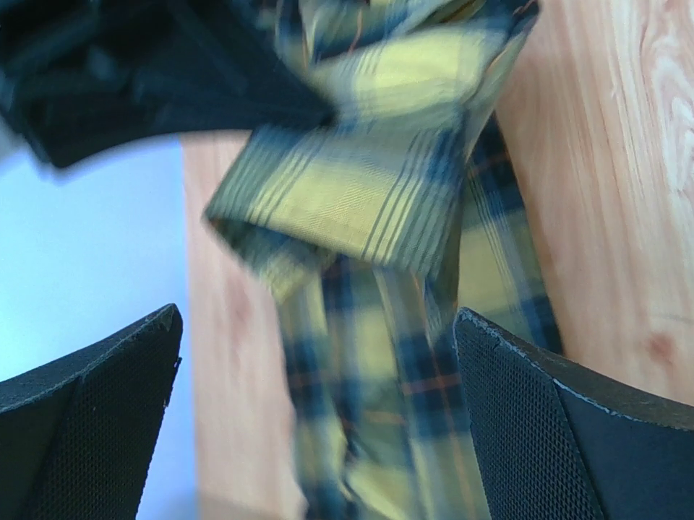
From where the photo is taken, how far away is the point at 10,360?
0.54 meters

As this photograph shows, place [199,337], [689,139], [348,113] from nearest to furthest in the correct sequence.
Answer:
[348,113], [689,139], [199,337]

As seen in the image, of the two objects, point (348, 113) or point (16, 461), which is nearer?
point (16, 461)

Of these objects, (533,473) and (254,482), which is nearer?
(533,473)

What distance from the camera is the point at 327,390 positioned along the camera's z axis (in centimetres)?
43.3

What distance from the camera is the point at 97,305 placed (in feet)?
2.03

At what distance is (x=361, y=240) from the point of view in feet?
0.53

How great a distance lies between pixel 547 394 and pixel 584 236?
22.5cm

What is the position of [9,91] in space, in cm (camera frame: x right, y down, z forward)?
(-11.6, -5.8, 15.4)

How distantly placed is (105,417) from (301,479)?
39.2cm

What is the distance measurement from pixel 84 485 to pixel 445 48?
18.7cm

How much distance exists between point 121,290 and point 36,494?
635 millimetres

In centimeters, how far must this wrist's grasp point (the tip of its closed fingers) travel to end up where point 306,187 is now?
5.5

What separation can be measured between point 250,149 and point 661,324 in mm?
231

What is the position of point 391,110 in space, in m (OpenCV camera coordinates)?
(0.017, -0.060, 0.189)

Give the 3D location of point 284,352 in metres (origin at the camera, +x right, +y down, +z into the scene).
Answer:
(-0.064, 0.093, 0.472)

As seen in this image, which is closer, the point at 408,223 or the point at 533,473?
the point at 533,473

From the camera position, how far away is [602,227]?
0.919 feet

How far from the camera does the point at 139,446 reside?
11.1cm

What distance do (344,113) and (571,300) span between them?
18.7cm

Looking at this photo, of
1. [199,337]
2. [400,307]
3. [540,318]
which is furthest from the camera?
[199,337]

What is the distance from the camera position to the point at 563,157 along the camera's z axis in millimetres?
299

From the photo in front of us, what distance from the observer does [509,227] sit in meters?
0.32

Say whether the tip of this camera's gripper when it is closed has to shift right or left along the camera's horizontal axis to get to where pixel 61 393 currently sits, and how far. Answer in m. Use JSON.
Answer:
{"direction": "left", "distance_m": 0.041}

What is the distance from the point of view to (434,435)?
346 millimetres

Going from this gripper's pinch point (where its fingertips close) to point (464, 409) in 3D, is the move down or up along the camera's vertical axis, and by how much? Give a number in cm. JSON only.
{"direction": "down", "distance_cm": 8.6}

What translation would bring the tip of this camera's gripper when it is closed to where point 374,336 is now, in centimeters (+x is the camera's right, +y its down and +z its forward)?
(3.2, 4.4, 24.6)
